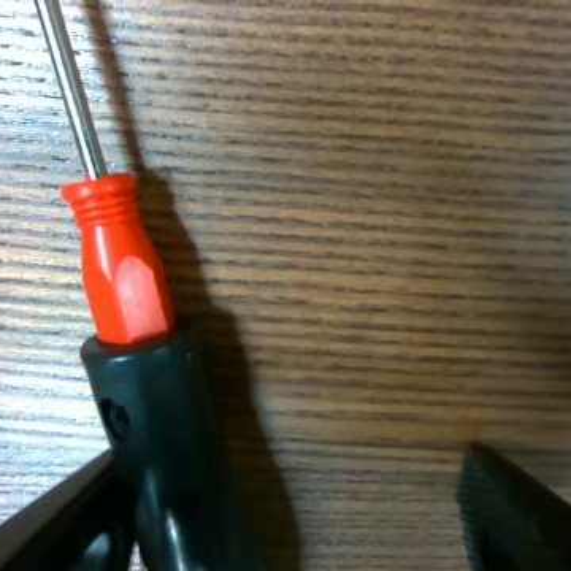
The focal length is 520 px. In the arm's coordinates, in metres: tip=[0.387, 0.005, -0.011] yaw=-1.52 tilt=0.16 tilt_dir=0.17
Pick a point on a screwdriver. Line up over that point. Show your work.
Screwdriver: pixel (122, 286)
Spot straight below the gripper: (301, 460)
Offset right in the image ≈ -0.026 m
Offset up in the image ≈ 0.038 m
Image right, in the arm's axes = (cos(yaw), sin(yaw)) = (cos(-1.52), sin(-1.52)) = (0.051, -0.999)
Image up, in the arm's axes = (-sin(yaw), cos(yaw)) = (0.999, 0.051)
Move = offset right × image right + offset up × image up = -0.026 × (0.051, -0.999) + 0.038 × (0.999, 0.051) = (0.037, 0.028) m
New position = tip + move = (0.387, 0.005) + (0.037, 0.028) = (0.424, 0.033) m
Distance to move = √(0.037² + 0.028²) = 0.046 m
Already lined up (within 0.02 m)? 0.046 ≥ 0.02, so no
